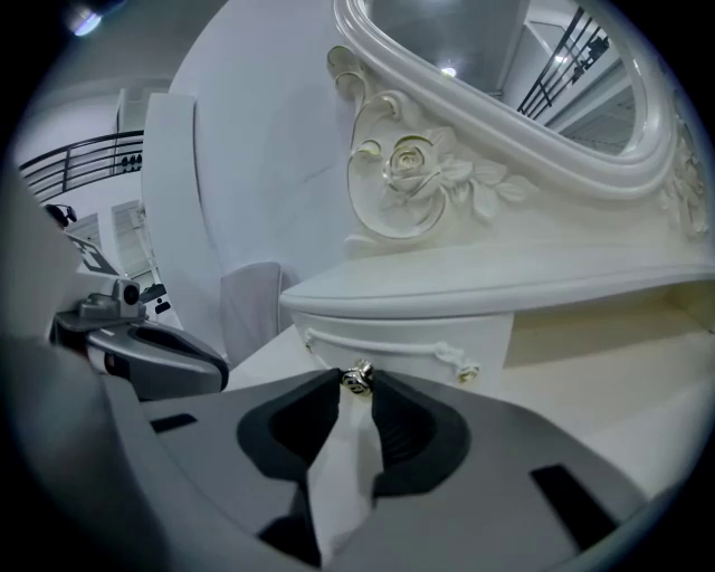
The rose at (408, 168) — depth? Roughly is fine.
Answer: That's 146 millimetres.
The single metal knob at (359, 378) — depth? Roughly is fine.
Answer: Somewhere near 104 millimetres.
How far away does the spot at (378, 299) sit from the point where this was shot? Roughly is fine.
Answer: The camera is 89 millimetres from the spot at (378, 299).
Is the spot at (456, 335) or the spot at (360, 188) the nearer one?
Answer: It looks like the spot at (456, 335) is nearer.
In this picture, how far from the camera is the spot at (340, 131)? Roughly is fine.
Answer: About 213 millimetres.
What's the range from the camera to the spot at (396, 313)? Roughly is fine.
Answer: Somewhere near 85 millimetres.
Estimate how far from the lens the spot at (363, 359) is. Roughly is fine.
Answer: Around 115 millimetres.
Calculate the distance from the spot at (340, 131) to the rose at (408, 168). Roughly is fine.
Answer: It comes to 168 millimetres.
